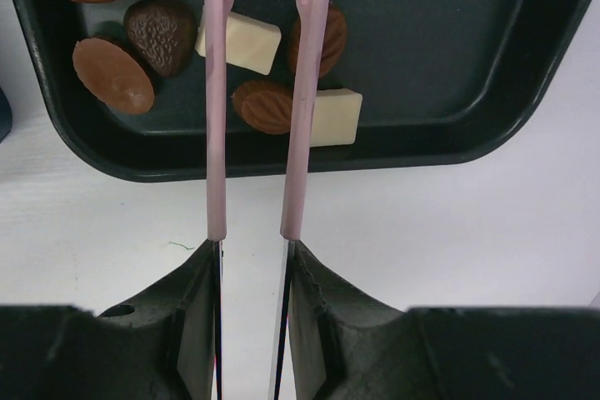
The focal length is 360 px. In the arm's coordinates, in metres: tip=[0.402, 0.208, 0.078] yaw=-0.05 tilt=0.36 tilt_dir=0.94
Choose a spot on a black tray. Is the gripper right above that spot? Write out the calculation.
Black tray: at (448, 62)
Going straight down, the gripper lands at: (229, 165)
Gap right in the image ≈ 0.121 m
Gap up in the image ≈ 0.052 m
Image right, in the arm's axes = (cos(yaw), sin(yaw)) = (cos(-0.05), sin(-0.05)) = (0.999, -0.050)
Image up, in the arm's axes = (-sin(yaw), cos(yaw)) = (0.050, 0.999)
Move = gap right · image right + gap up · image up = 0.121 · (0.999, -0.050) + 0.052 · (0.050, 0.999) = (0.123, 0.046) m
Goal = tip + move = (0.402, 0.208) + (0.123, 0.046) = (0.525, 0.254) m
Distance to move = √(0.123² + 0.046²) = 0.131 m
Lined up (within 0.02 m)? 0.131 ≥ 0.02, so no
